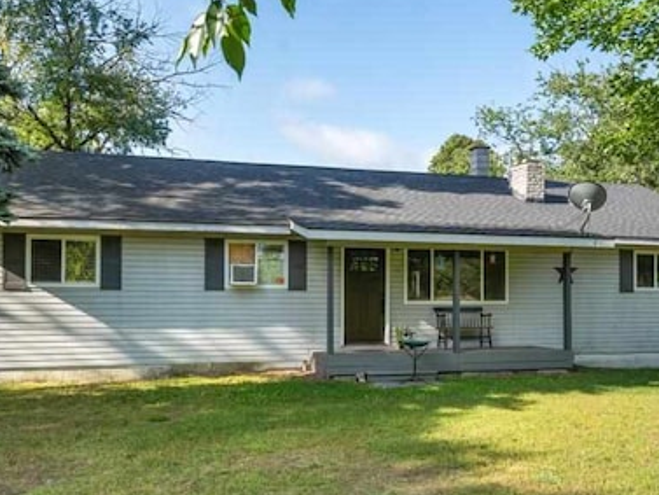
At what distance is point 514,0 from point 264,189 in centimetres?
674

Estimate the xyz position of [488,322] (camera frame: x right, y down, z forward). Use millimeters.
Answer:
(3113, 1476, 12514)

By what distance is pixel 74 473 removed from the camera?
5478 mm

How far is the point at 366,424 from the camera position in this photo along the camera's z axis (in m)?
7.39

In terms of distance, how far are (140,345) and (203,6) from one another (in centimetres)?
1011

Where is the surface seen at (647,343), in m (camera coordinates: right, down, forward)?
(6.63, 2.01, 13.18)

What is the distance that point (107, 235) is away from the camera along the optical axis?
10976 millimetres

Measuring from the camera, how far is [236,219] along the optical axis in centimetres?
1132

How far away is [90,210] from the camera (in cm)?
1079

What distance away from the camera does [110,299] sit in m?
11.0

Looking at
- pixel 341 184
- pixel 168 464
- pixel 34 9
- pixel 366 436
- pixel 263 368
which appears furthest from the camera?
pixel 34 9

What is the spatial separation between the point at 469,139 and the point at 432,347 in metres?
30.2

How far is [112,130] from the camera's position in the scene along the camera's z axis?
20.0 metres

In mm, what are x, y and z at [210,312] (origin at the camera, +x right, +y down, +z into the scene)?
(-2077, 1147, 11446)

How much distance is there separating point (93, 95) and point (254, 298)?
11080mm

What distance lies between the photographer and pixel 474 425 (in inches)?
287

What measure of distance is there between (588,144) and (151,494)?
26854 millimetres

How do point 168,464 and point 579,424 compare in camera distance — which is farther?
point 579,424

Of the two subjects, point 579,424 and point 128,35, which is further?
point 128,35

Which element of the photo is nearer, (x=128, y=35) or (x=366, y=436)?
(x=366, y=436)

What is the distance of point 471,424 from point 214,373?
5407mm

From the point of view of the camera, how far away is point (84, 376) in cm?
1080

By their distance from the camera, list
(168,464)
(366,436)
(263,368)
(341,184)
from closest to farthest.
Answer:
(168,464) < (366,436) < (263,368) < (341,184)
